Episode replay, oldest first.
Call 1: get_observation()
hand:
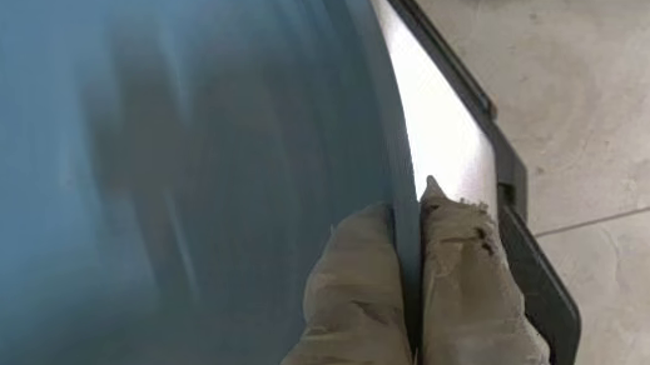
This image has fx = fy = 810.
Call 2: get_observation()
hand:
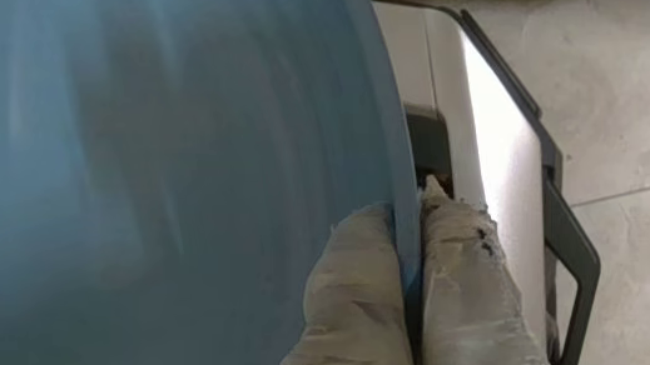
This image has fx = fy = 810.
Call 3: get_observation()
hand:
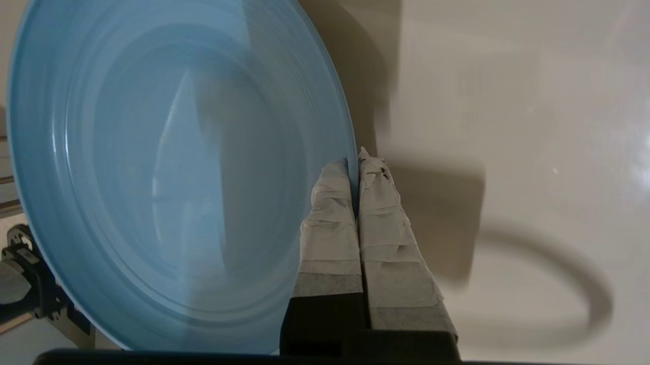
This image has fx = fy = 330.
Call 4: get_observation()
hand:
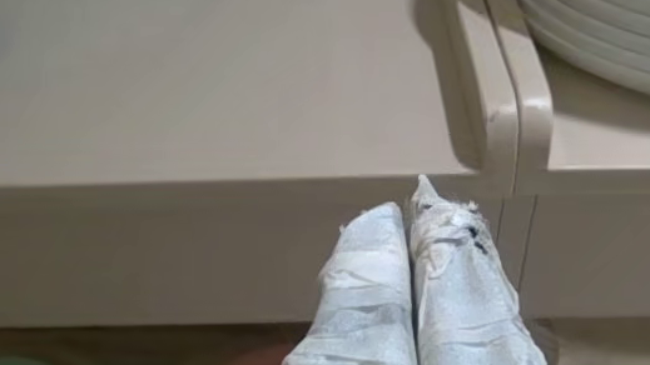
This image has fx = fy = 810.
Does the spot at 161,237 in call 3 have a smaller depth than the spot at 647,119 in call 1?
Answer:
yes
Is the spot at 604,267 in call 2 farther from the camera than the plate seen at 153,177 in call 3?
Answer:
yes
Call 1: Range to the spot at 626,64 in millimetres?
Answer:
around 723 mm
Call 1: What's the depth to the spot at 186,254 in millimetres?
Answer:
around 175 mm
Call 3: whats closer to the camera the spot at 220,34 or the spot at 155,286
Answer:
the spot at 220,34
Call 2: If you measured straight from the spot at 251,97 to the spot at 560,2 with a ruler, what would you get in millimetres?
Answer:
around 877 mm
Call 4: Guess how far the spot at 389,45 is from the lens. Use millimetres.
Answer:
around 436 mm
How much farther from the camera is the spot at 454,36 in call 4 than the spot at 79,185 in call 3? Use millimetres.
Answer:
213 mm
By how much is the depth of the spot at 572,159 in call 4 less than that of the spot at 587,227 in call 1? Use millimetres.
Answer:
396 mm
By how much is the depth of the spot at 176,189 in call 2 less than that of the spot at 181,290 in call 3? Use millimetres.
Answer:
32 mm
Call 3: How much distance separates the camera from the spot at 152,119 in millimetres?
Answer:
around 198 mm
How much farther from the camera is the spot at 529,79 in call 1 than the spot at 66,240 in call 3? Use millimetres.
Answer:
555 mm
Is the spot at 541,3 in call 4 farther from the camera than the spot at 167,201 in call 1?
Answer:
yes
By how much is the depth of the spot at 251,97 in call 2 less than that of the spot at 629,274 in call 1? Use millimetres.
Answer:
577 mm
